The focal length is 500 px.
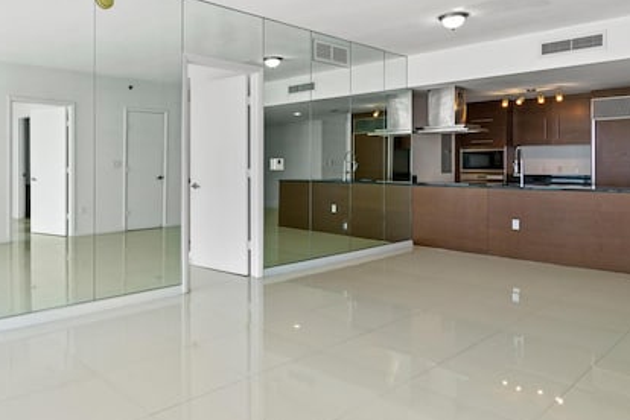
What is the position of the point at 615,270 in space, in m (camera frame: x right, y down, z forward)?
(3.42, 0.66, 6.32)

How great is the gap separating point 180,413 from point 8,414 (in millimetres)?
848

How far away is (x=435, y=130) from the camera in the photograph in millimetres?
7853

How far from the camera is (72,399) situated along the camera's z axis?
2.55 meters

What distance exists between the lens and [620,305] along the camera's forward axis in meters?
4.89

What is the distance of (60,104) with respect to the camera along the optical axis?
12.4ft

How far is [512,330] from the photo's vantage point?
403 cm

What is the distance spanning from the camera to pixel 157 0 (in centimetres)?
428

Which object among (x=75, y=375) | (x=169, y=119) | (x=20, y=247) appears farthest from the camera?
(x=169, y=119)

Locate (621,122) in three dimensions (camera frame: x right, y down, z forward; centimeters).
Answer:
(472, -140, 836)

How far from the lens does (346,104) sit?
6567 millimetres

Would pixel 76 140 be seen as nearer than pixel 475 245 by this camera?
Yes

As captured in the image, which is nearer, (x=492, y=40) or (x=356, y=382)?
(x=356, y=382)

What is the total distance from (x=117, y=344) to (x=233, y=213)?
2.43 meters

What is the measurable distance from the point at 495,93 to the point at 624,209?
304 cm

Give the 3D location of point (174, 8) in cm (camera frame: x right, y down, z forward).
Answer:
(-133, -191, 444)

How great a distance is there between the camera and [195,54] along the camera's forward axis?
474 centimetres

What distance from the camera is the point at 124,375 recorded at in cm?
288

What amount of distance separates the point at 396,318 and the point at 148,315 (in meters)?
2.03

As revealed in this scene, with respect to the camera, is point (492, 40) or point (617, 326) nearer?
point (617, 326)

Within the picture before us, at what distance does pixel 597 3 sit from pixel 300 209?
3.68m

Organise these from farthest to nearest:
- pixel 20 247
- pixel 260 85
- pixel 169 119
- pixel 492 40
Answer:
1. pixel 492 40
2. pixel 260 85
3. pixel 169 119
4. pixel 20 247

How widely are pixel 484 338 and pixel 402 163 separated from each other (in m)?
4.27
